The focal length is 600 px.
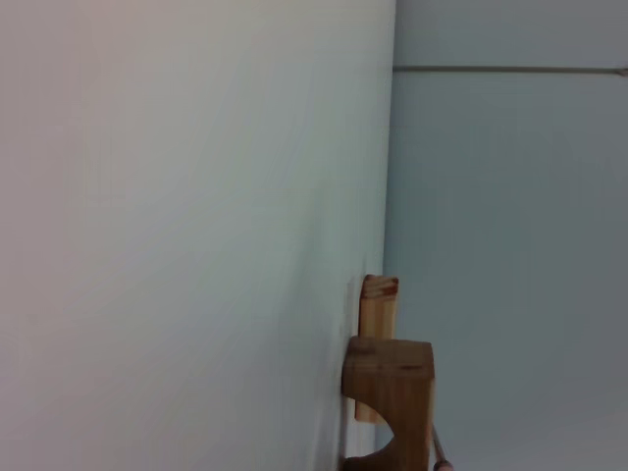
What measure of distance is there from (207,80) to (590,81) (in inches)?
17.67

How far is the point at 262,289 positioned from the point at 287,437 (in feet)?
0.136

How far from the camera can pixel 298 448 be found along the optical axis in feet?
0.432

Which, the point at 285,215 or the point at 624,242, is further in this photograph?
the point at 624,242

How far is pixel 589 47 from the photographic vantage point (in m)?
0.436

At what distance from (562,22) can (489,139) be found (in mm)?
96

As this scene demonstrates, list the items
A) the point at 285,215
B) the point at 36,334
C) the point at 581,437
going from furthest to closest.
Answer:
1. the point at 581,437
2. the point at 285,215
3. the point at 36,334

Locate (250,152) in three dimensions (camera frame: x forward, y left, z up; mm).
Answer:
(79, 8, 11)

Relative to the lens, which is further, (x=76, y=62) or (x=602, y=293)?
(x=602, y=293)

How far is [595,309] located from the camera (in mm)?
484

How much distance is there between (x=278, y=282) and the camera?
10.1cm

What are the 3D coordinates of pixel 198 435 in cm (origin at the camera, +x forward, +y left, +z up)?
(6.5, 1.2, -2.1)

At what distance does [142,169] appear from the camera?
0.158ft

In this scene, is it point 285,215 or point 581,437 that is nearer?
point 285,215

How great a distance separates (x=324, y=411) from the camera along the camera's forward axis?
0.560 feet

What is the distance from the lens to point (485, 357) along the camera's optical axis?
0.521 m

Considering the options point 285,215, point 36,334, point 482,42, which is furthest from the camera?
point 482,42

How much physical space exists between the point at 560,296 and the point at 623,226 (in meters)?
0.072

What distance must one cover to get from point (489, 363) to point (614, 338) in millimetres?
101

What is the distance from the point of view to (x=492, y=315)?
0.504 m

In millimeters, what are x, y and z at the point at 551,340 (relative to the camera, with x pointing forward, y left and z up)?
(502, -203, -86)

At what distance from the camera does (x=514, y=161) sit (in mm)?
466
